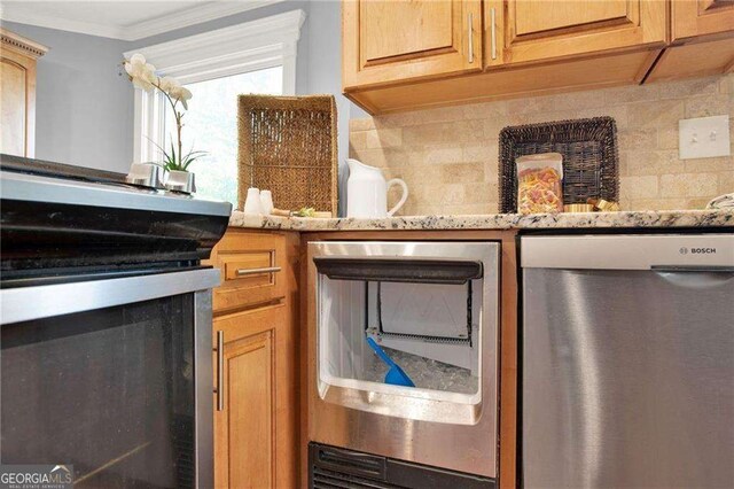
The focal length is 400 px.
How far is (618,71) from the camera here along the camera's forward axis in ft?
4.39

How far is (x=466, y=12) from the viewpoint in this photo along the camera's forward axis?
1.32 meters

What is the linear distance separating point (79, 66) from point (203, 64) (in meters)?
0.90

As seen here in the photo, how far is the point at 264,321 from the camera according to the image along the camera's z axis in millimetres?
1063

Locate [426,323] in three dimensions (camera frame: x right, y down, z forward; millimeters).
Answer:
(222, 295, 1488)

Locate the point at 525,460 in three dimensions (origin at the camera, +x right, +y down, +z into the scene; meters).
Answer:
(0.38, 0.52, 0.96)

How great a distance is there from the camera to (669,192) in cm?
139

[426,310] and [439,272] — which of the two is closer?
[439,272]

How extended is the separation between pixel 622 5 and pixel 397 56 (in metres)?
0.69

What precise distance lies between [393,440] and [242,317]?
0.52m

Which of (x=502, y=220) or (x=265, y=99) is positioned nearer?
(x=502, y=220)

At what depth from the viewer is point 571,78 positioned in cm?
140

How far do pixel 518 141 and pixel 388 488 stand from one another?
4.24 feet

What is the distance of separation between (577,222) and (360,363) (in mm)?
867

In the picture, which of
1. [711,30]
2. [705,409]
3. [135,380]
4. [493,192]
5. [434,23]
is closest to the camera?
[135,380]

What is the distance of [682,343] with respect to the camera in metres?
0.84

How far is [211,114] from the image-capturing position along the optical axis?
96.3 inches

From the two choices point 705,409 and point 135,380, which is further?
point 705,409

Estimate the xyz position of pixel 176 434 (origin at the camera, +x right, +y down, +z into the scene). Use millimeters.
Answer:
(-337, 335, 698)

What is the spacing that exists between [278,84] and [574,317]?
194cm

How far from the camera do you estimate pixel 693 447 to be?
2.74 ft

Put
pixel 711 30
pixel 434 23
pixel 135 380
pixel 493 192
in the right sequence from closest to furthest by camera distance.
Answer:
pixel 135 380 < pixel 711 30 < pixel 434 23 < pixel 493 192

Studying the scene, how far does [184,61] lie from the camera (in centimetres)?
248
